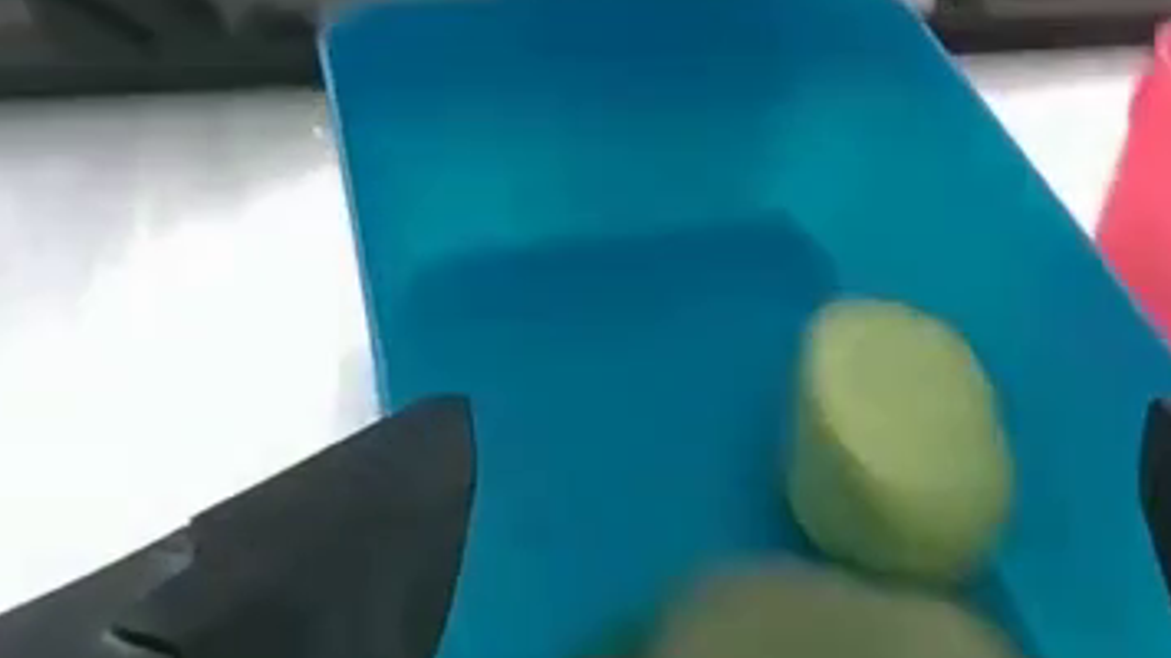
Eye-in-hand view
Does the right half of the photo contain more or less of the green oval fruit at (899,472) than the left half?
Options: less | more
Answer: more
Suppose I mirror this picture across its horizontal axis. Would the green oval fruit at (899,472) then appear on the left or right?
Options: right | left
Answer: right
